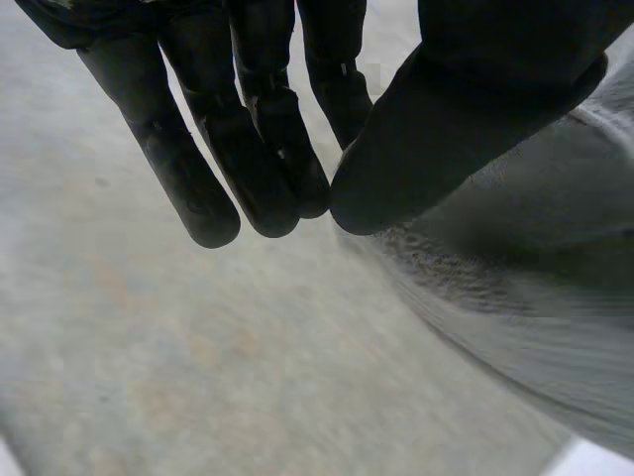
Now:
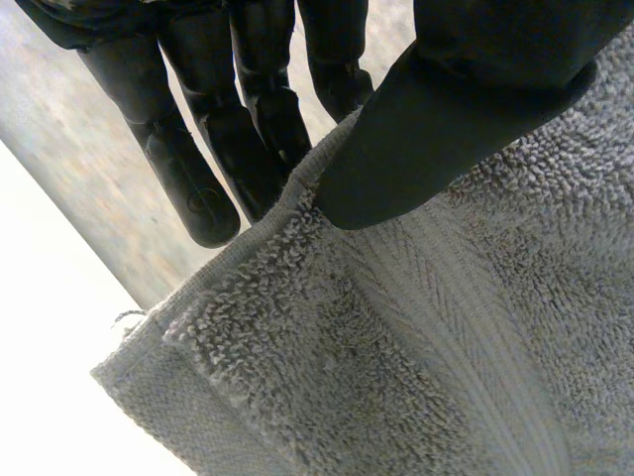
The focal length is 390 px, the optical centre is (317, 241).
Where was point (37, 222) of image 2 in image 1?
out of view
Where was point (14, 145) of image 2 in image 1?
out of view
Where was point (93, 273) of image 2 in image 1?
out of view
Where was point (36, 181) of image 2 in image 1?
out of view
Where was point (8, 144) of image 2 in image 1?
out of view
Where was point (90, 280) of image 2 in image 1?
out of view
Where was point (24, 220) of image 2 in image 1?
out of view
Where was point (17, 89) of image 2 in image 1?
out of view
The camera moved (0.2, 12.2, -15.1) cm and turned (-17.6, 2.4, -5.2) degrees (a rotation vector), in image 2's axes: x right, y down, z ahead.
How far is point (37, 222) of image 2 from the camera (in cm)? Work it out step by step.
Match in image 1: out of view, so can't triangulate
Depth ≈ 63.6 cm
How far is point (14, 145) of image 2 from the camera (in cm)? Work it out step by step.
Match in image 1: out of view, so can't triangulate
Depth ≈ 67.5 cm
